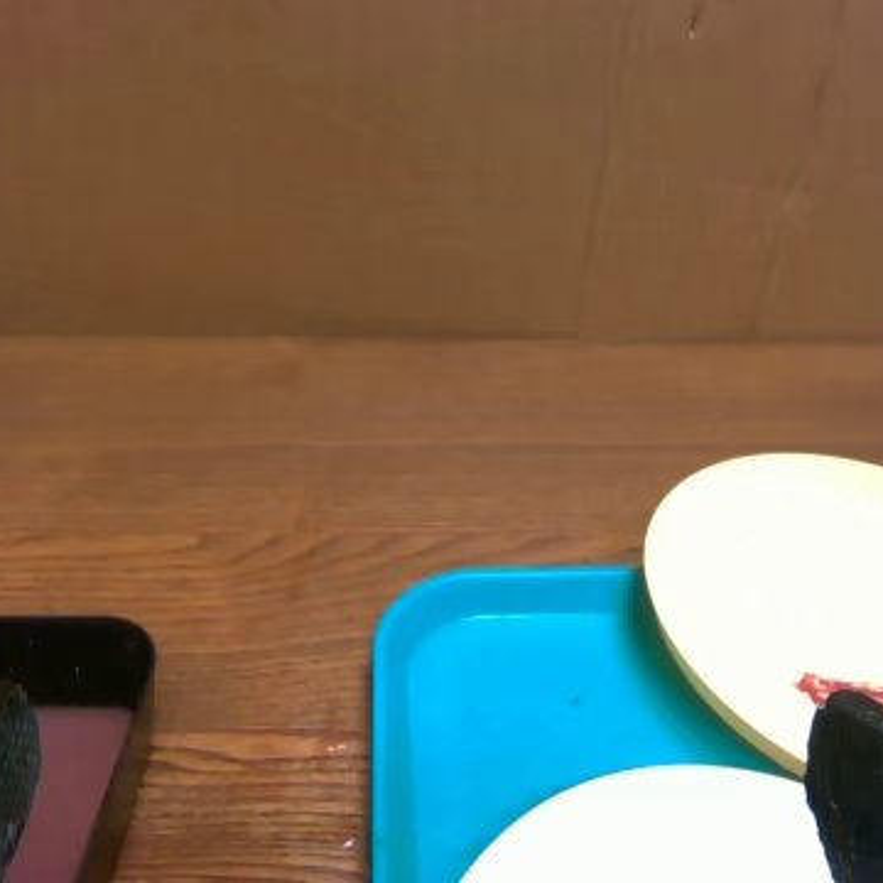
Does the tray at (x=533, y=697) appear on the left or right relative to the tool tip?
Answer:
Right.
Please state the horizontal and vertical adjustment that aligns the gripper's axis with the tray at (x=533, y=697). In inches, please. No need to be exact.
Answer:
Right: 2 inches, down: 6 inches.
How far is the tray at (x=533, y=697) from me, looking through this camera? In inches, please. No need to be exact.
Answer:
12 inches.
